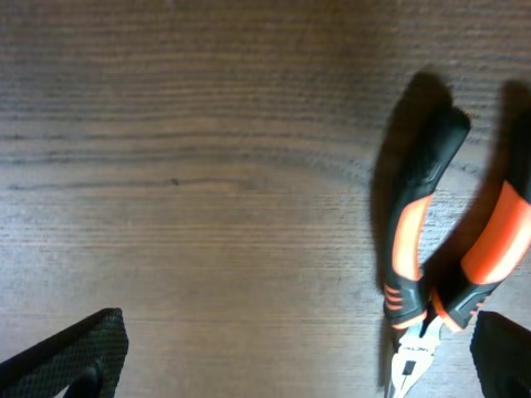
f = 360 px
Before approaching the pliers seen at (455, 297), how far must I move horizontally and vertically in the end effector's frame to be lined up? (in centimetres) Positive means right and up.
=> [6.2, -2.4]
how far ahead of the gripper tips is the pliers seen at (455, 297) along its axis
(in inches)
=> 1.6
